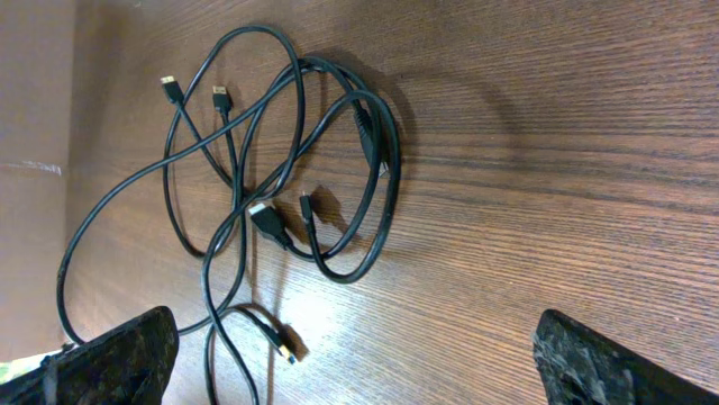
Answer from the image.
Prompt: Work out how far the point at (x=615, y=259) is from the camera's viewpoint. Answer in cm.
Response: 15

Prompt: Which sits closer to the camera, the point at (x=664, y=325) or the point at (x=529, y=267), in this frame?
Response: point at (x=664, y=325)

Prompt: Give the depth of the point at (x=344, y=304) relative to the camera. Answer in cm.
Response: 26

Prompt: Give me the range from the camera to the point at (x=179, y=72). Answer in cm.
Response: 44

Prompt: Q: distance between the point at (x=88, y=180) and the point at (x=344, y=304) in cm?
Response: 70

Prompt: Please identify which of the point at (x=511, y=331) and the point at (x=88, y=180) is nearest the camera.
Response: point at (x=511, y=331)

